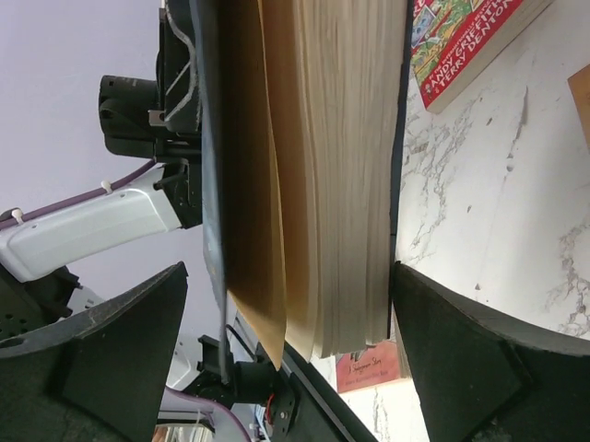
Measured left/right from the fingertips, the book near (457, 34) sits 16.5 centimeters right.
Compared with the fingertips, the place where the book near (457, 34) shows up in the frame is higher.
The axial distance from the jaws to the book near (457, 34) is 28.4 centimeters.
